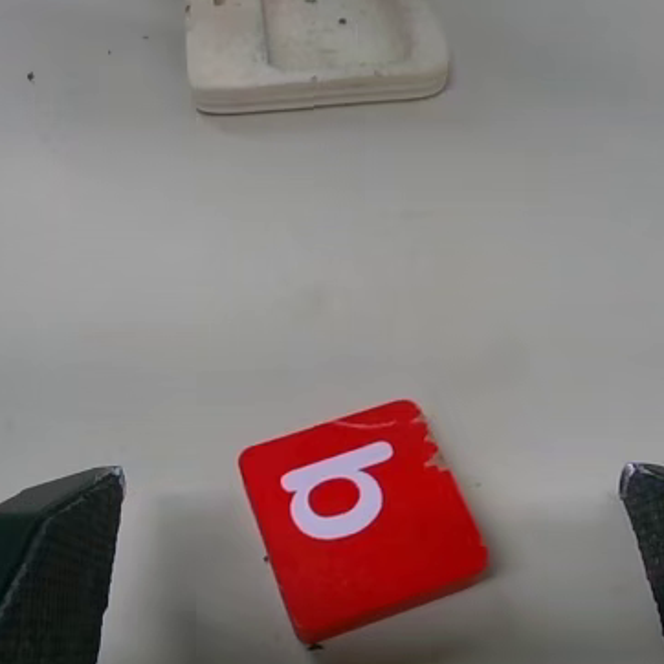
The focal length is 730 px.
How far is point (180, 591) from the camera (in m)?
0.110
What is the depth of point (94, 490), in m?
0.088
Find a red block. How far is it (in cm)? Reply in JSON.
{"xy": [369, 527], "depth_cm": 10.4}
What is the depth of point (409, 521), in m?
0.104
